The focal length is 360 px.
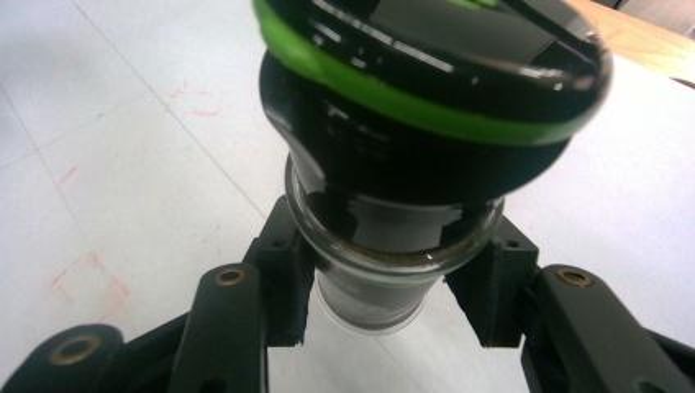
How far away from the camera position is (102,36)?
0.333 m

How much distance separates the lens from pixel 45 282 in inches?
8.14

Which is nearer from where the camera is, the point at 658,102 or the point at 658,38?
the point at 658,102

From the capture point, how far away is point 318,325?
0.187 metres

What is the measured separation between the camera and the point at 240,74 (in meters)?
0.297

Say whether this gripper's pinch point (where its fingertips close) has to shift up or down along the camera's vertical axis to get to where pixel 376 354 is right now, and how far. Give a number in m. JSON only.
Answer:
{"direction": "down", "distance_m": 0.073}

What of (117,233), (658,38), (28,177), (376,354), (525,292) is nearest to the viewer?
(525,292)

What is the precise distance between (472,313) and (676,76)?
35.0cm

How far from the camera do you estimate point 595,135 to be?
0.246 m

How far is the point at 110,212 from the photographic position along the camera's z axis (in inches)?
9.07

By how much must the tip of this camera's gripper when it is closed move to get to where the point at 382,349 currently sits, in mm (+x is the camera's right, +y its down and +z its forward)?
(9, 71, 67)

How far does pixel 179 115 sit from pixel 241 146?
6.4cm

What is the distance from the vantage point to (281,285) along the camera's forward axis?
2.77 inches

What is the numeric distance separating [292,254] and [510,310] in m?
0.045

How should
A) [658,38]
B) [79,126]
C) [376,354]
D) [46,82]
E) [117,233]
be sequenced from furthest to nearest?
[658,38], [46,82], [79,126], [117,233], [376,354]

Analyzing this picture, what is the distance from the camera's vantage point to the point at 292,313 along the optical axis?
2.81 inches

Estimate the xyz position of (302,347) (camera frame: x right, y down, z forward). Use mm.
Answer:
(-23, 78, 181)

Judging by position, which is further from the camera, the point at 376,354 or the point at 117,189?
the point at 117,189

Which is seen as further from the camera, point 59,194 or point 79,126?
point 79,126

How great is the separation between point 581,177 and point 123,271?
11.35 inches

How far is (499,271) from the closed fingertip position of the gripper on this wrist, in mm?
48

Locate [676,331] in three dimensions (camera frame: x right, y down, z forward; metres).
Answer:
(0.165, 0.068, 0.178)

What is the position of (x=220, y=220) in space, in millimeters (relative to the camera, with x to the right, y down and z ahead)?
(-79, 15, 223)

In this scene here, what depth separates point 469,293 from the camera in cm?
8.3

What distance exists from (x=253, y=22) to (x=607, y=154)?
31.3 cm

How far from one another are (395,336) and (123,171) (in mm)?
212

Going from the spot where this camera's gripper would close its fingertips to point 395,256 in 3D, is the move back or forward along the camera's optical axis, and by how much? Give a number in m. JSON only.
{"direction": "back", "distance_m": 0.049}
